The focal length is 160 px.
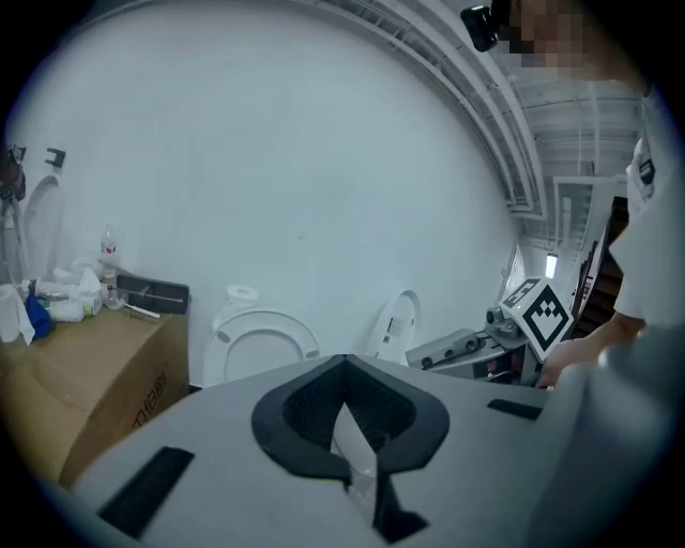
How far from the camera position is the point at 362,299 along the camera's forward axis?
0.87 metres

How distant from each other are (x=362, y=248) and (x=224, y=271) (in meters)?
0.65

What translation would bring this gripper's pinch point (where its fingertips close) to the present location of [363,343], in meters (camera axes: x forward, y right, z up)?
(0.825, 0.116, -0.366)

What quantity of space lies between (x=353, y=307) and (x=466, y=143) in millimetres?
1653

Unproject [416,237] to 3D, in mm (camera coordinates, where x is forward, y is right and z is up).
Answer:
(937, 457, 231)

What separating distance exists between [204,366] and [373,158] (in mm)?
1099

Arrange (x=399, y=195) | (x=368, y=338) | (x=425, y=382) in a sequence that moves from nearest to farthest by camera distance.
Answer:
(x=425, y=382) → (x=399, y=195) → (x=368, y=338)

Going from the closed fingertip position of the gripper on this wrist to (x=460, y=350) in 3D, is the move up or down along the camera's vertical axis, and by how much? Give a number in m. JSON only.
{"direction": "down", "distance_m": 0.039}

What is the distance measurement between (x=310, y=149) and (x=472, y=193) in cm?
137.4

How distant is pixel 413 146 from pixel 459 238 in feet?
2.57

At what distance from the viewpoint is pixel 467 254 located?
1.21 metres

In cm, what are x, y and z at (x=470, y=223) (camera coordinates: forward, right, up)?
(115.6, 110.5, 44.4)

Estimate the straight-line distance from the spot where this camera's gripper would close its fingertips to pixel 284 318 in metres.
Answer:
0.39

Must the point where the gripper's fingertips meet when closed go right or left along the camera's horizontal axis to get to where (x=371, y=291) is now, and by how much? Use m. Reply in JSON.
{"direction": "right", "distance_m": 0.153}

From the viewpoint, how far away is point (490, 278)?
1.57 m

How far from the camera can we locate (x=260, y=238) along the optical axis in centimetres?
62.2

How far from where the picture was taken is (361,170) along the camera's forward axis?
717 millimetres

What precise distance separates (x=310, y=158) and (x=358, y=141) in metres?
0.27

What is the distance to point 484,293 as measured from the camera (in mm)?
1562

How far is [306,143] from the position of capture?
59.4cm

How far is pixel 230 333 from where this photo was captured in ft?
1.25

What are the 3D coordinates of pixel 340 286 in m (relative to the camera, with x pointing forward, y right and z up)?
(0.806, -0.010, -0.061)

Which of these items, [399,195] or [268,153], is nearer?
[268,153]

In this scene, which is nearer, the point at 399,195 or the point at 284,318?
the point at 284,318

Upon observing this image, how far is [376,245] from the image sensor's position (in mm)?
839

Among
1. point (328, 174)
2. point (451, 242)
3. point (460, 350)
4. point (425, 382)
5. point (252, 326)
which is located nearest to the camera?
point (425, 382)

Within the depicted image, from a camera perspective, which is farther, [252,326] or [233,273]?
[233,273]
